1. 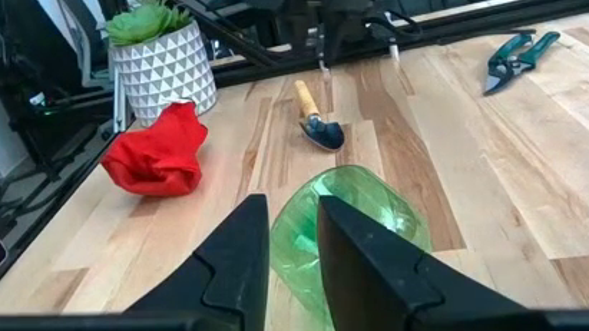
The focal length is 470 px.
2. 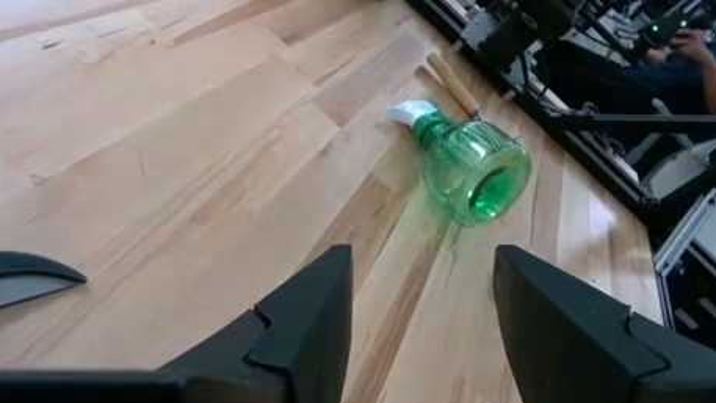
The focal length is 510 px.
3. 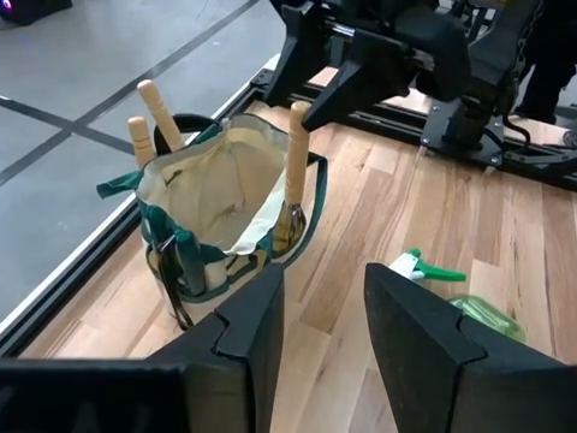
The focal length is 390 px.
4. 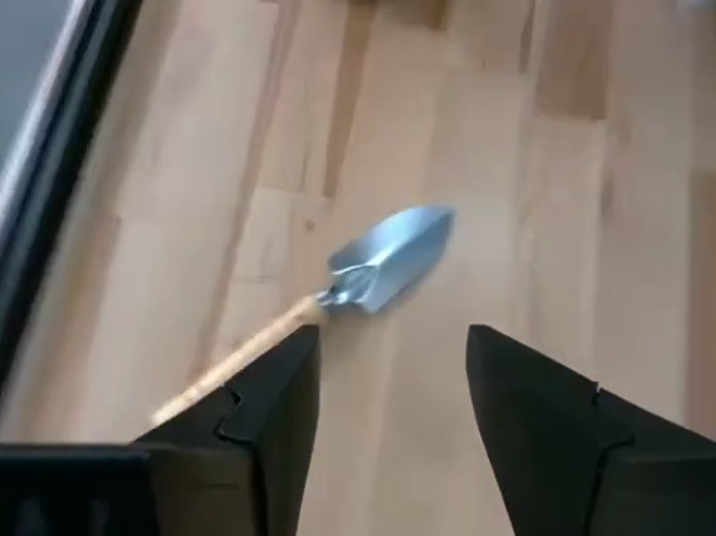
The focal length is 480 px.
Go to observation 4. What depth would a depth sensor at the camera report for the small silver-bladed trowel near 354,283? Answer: In camera coordinates, the small silver-bladed trowel near 354,283 has a depth of 23.8 cm.
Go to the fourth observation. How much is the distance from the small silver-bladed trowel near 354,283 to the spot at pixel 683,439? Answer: From the small silver-bladed trowel near 354,283 to the spot at pixel 683,439 it is 18.4 cm.
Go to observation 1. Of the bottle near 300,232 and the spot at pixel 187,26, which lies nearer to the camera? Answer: For the bottle near 300,232 versus the spot at pixel 187,26, closer to the camera is the bottle near 300,232.
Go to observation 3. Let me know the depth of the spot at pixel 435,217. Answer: Looking through the camera, the spot at pixel 435,217 is about 54.4 cm away.
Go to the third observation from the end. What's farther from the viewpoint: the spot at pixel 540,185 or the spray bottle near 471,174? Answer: Of the spot at pixel 540,185 and the spray bottle near 471,174, the more distant from the viewpoint is the spot at pixel 540,185.
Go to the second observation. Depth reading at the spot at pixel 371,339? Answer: The depth of the spot at pixel 371,339 is 33.9 cm.
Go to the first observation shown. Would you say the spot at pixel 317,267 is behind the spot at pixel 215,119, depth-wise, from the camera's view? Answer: Nope.
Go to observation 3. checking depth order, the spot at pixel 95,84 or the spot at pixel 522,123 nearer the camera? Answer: In the comparison between the spot at pixel 95,84 and the spot at pixel 522,123, the closer to the camera is the spot at pixel 522,123.
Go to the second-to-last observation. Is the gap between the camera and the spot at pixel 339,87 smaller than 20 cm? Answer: Nope.
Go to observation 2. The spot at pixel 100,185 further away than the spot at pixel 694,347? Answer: Yep.
